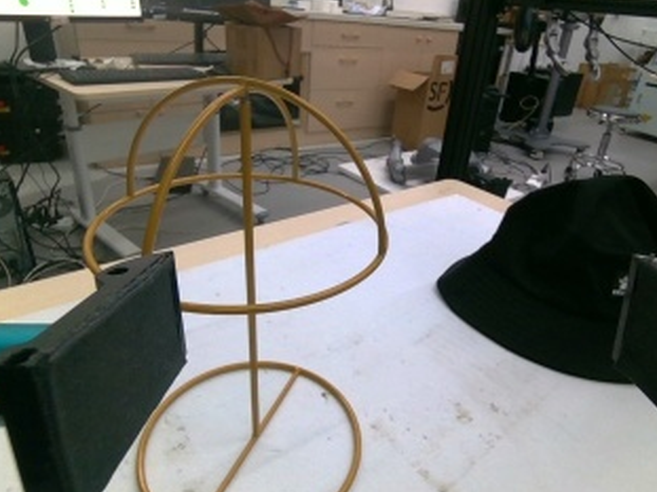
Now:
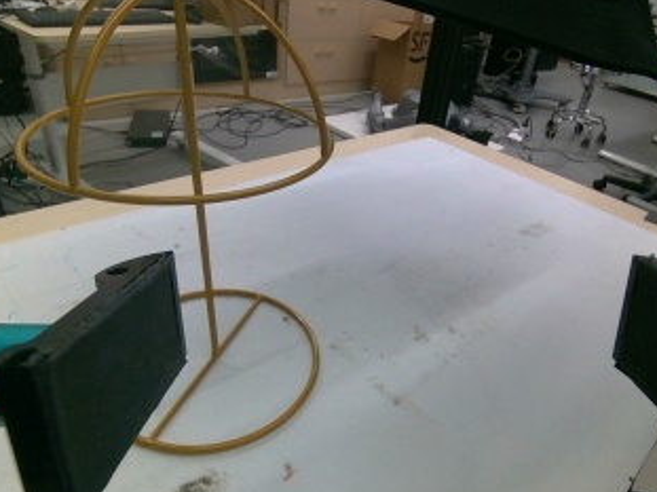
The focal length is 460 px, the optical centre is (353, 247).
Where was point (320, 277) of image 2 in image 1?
[356, 348]
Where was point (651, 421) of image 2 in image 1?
out of view
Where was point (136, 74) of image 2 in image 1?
[165, 125]
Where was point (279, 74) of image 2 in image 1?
[301, 123]
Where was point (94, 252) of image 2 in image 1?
hidden
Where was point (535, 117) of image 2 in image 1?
[553, 163]
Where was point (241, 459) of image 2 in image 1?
out of view
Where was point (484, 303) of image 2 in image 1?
[526, 377]
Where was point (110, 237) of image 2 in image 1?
hidden
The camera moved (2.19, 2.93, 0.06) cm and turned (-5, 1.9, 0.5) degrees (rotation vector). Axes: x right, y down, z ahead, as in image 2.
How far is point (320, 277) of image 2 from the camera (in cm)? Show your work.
Match in image 1: (356, 348)
Lens distortion: small
With the camera's turn undone = (356, 348) rotated by (5, -1.9, -0.5) degrees = (341, 307)
Disparity in y = 307 - 277 = 30 px
Pixels from centre = 307 - 247 = 60 px
Depth = (focal length * move down - pixels from centre * move ahead) / disparity = (460 * 2.93 - 60 * 0.06) / 30 = (1347.8 - 3.6) / 30 = 1344.2 / 30 = 44.8 cm
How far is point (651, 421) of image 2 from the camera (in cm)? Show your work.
Match in image 1: out of view, so can't triangulate
Depth by eye: about 34.6 cm
